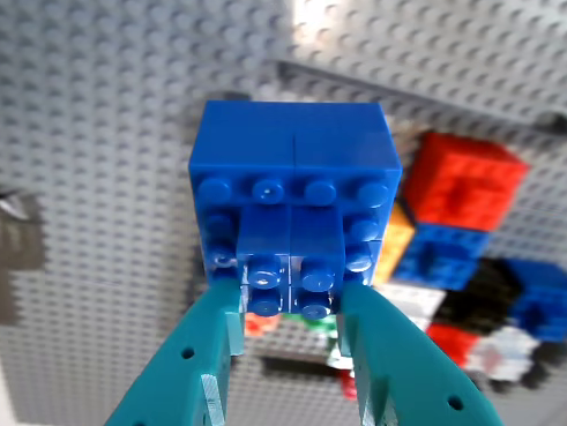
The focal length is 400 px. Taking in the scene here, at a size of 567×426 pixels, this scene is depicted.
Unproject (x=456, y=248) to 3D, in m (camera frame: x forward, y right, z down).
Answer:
(0.162, 0.068, 0.014)

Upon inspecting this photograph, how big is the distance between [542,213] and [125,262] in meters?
0.19

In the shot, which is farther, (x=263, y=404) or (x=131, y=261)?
(x=263, y=404)

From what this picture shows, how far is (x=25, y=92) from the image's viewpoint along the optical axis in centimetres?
13.3

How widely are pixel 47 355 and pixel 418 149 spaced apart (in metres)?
0.22

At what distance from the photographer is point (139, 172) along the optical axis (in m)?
0.16

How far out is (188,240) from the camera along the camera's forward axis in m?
0.18

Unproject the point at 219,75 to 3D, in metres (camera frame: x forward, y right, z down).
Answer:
(0.133, -0.022, -0.047)

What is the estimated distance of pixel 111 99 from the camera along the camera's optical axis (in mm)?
137

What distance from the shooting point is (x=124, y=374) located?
24.1 cm

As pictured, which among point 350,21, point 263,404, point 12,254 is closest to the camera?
point 350,21

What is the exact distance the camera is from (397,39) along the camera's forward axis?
134 millimetres

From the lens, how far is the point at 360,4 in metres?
0.13

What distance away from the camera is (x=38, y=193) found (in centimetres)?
15.8

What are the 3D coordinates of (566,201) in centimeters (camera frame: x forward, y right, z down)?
(18.3, 12.5, -0.5)

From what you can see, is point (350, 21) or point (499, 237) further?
point (499, 237)

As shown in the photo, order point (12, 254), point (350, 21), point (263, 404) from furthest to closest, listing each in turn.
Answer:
point (263, 404) > point (12, 254) > point (350, 21)

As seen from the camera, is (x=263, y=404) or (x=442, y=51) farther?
(x=263, y=404)

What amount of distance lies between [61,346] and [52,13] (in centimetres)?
17.6

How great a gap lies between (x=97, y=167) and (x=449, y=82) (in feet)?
0.44

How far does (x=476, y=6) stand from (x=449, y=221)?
75 mm

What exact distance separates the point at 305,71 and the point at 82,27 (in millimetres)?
72

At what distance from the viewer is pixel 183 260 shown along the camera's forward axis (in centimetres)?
18.6
